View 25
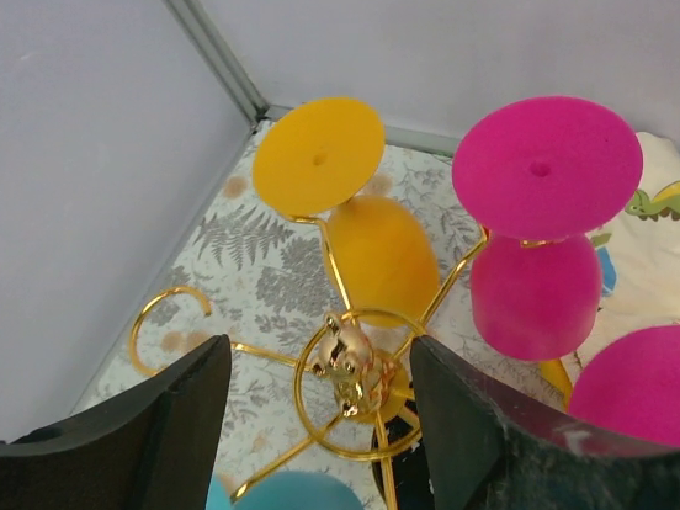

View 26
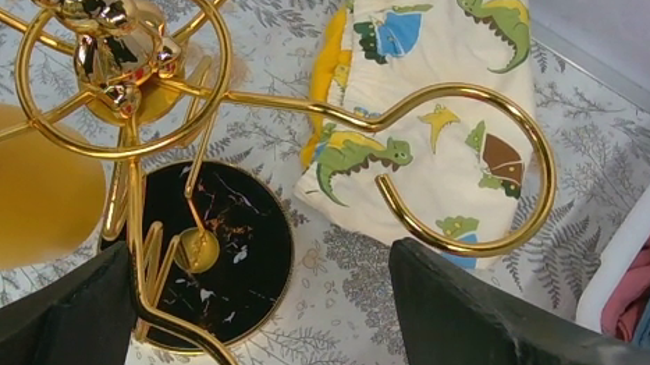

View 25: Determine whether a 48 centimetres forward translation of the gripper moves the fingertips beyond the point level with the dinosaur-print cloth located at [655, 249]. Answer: yes
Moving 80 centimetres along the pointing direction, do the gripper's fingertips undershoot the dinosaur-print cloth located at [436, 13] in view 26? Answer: no
